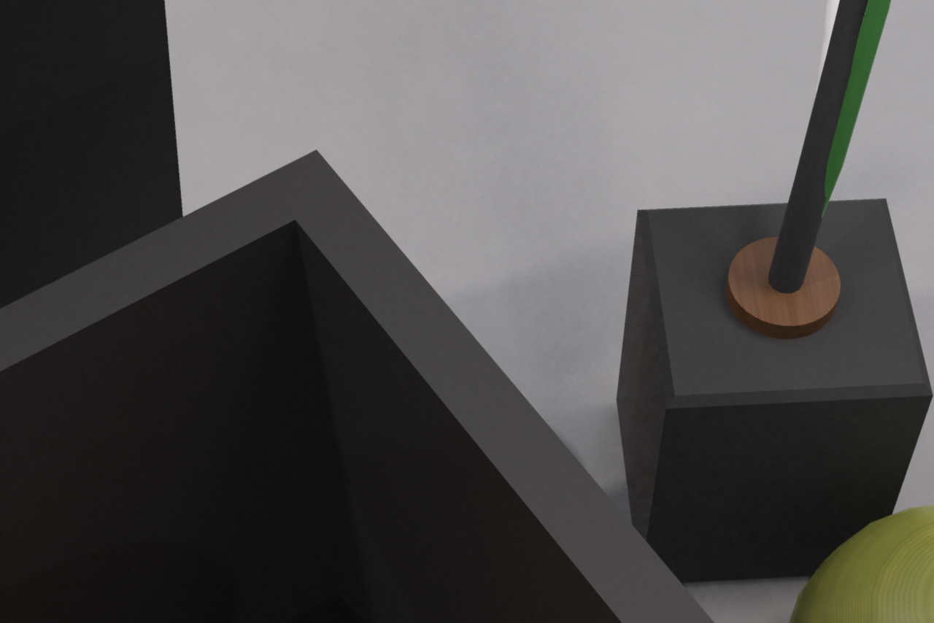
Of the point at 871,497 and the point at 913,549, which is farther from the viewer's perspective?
the point at 871,497

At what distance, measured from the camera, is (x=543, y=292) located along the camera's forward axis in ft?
1.797

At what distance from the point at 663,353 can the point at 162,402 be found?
0.407 feet

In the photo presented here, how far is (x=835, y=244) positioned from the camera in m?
0.452

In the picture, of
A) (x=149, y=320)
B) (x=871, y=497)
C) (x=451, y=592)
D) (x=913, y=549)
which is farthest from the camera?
(x=871, y=497)

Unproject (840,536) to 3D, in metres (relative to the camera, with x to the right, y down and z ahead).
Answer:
(0.090, 0.054, 0.478)

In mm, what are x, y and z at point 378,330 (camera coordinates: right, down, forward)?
(-15, 3, 334)

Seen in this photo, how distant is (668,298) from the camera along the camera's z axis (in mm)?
443

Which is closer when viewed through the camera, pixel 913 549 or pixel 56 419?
pixel 56 419

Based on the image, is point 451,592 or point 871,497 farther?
point 871,497

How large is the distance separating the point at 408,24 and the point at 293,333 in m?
0.256

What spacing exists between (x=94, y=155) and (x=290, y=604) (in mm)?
111

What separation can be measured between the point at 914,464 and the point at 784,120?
0.396 feet

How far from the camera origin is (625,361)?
0.499 m

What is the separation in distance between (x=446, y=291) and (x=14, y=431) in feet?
0.727

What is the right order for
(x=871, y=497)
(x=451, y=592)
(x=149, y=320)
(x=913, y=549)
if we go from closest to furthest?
(x=149, y=320) → (x=451, y=592) → (x=913, y=549) → (x=871, y=497)

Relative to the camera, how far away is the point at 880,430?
44.1cm

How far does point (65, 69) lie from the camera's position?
378mm

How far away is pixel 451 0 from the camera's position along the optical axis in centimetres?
61.4

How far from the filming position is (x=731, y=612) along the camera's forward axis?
1.608ft

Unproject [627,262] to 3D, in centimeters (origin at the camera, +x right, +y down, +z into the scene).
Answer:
(4.5, -1.4, 55.4)

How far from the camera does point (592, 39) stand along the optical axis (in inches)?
23.80

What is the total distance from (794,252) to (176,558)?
146 mm
